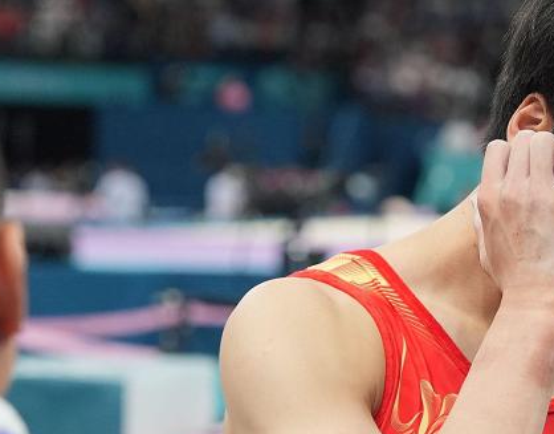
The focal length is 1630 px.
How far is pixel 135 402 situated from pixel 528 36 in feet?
16.6

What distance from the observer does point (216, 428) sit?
24.0ft

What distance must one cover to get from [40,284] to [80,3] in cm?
1407

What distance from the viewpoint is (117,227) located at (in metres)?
16.8

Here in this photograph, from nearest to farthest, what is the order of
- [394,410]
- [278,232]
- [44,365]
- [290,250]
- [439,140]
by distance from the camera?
[394,410] < [44,365] < [290,250] < [278,232] < [439,140]

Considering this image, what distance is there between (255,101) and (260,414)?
20348 millimetres

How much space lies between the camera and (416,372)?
169 centimetres

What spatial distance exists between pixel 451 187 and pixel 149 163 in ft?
13.8

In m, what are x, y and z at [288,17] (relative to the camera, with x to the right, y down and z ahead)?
(0.17, -2.95, 24.35)

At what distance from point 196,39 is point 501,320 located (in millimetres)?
21700

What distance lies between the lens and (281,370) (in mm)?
1578

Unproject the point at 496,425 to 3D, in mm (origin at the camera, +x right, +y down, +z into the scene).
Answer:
(189, 179, 1395)

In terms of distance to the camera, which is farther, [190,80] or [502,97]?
[190,80]

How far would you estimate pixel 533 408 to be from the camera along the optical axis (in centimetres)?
142

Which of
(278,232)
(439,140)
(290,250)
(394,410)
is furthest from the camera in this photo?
(439,140)

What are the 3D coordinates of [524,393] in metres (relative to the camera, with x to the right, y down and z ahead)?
(0.22, 0.15, 1.42)

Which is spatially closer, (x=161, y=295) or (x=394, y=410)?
(x=394, y=410)

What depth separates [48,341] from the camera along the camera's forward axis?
31.1ft

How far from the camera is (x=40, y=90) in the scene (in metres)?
22.0

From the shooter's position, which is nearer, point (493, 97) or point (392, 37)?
point (493, 97)

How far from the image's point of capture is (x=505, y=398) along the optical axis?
141 cm

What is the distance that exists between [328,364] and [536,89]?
0.38 m

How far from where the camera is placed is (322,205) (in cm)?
1570
